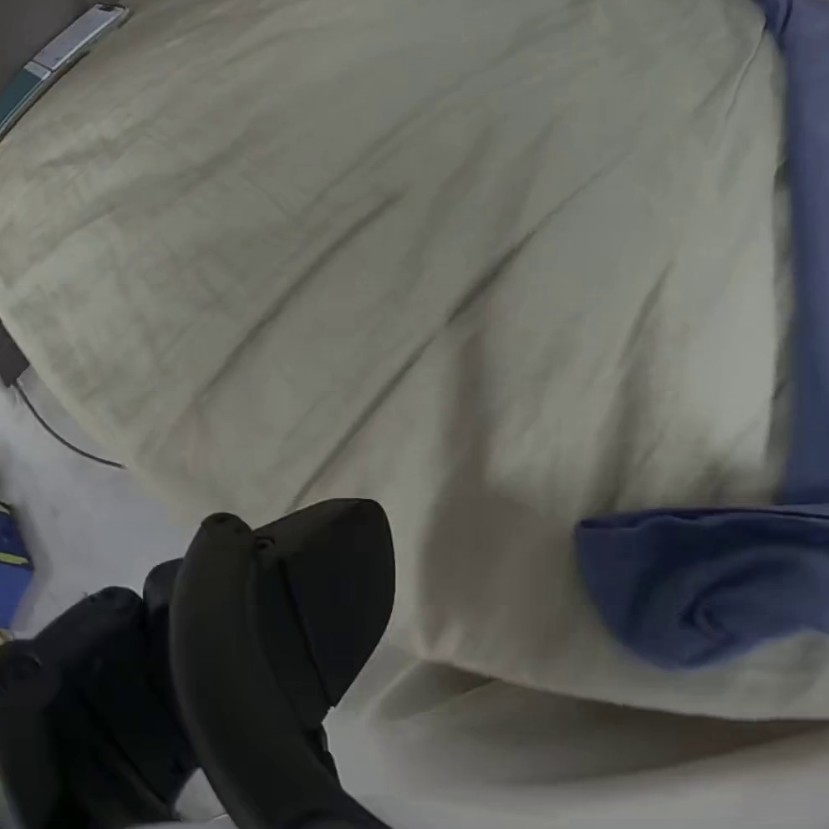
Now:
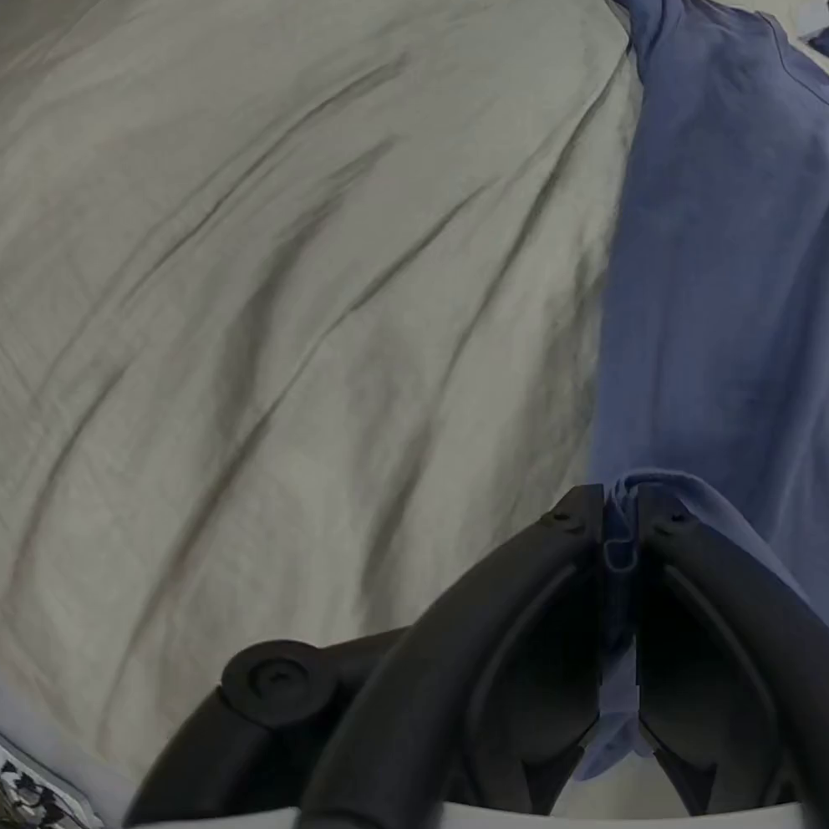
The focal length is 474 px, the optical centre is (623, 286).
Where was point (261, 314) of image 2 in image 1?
[529, 172]
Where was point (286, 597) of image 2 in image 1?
[552, 368]
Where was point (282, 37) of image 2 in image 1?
[492, 4]
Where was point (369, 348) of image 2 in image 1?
[618, 199]
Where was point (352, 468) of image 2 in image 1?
[612, 275]
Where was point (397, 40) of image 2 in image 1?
[588, 12]
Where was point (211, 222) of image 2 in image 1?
[473, 114]
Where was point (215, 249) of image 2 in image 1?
[480, 131]
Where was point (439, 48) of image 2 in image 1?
[622, 19]
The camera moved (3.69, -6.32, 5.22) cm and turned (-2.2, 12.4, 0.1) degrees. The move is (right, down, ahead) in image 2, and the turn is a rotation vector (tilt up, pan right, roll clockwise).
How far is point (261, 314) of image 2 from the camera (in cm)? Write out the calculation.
Same point in image 1: (529, 172)
Lens distortion: too large to triangulate
Estimated depth ≈ 12.4 cm
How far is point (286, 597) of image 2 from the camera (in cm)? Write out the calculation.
Same point in image 1: (552, 368)
Lens distortion: too large to triangulate
Estimated depth ≈ 8.8 cm
